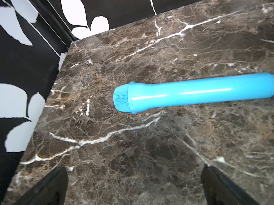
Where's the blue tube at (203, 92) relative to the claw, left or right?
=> right
